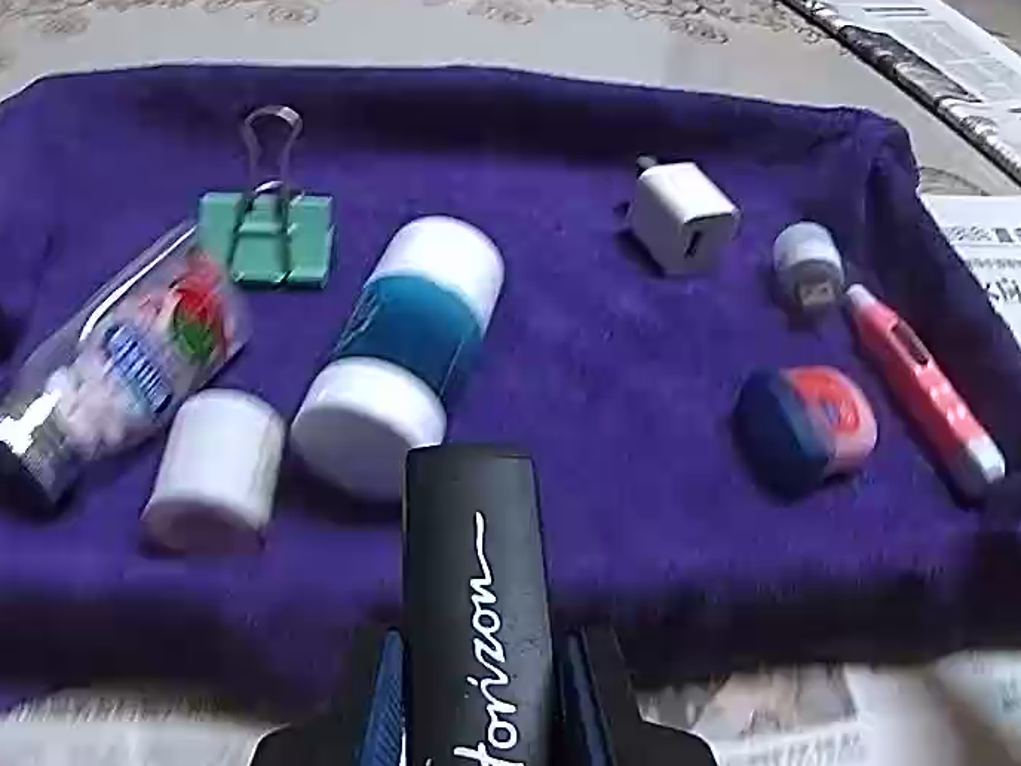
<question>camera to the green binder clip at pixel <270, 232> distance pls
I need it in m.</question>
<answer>0.271 meters</answer>
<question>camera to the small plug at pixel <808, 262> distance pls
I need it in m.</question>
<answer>0.291 meters</answer>
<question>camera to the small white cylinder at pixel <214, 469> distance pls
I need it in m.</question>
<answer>0.199 meters</answer>
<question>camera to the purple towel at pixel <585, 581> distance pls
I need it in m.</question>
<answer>0.187 meters</answer>
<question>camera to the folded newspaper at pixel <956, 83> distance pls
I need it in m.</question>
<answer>0.475 meters</answer>
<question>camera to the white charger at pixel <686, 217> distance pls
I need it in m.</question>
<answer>0.286 meters</answer>
